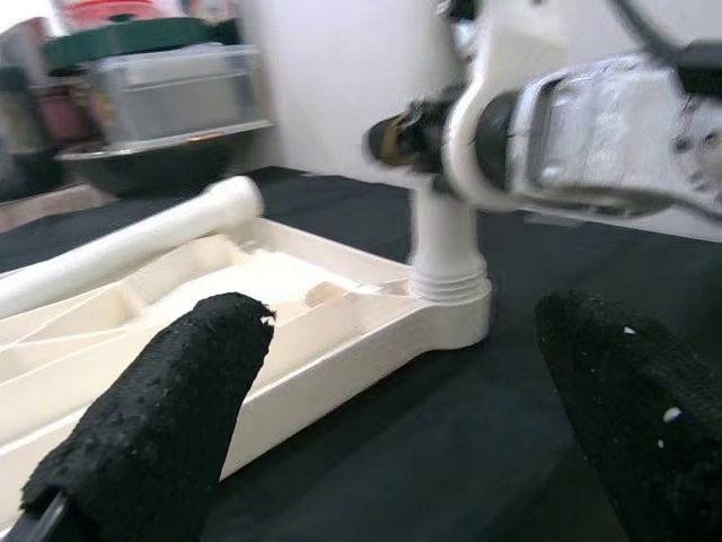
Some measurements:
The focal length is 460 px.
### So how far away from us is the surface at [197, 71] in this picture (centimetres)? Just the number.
79.3

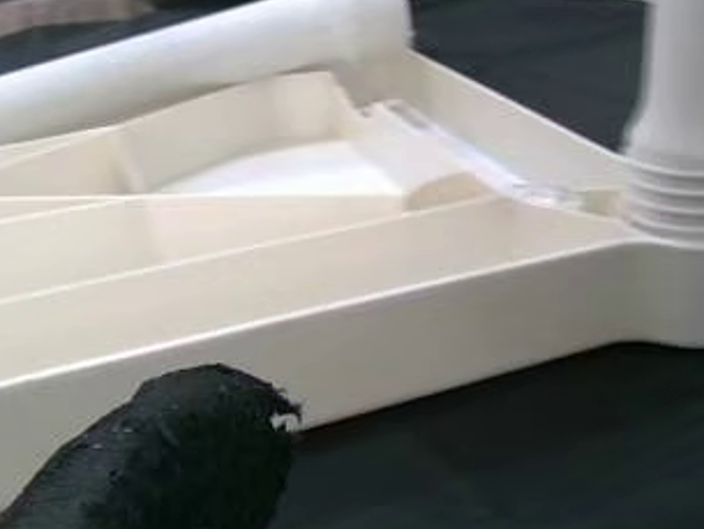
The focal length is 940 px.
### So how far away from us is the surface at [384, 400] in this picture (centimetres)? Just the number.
26.1

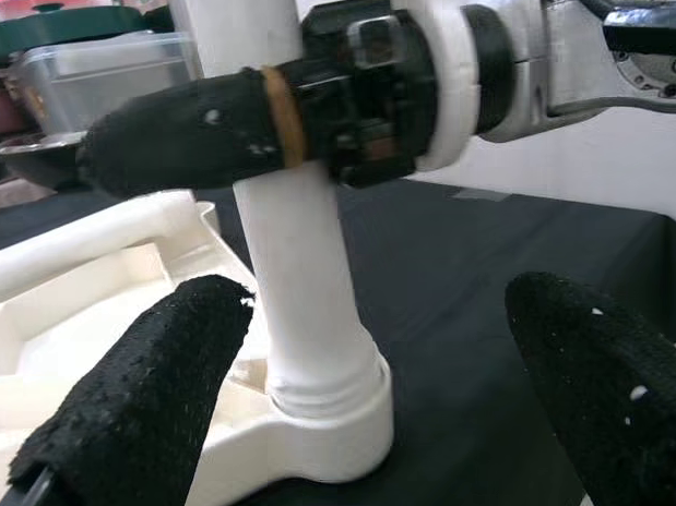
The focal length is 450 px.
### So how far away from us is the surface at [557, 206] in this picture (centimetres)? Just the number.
42.8

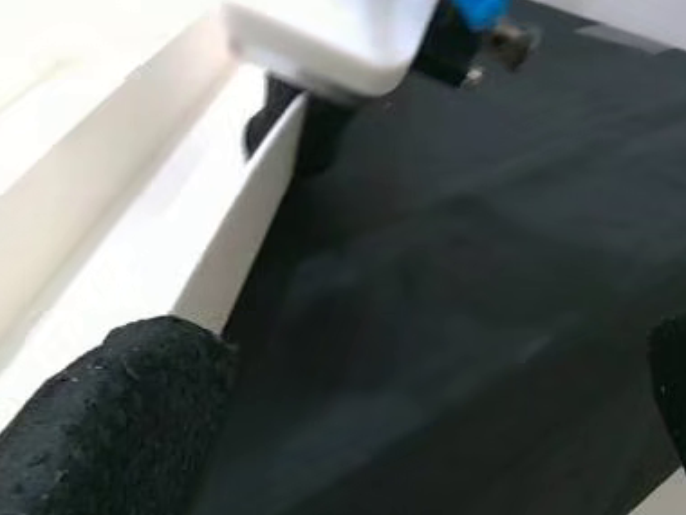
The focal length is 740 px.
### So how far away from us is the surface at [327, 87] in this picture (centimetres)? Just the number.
18.8

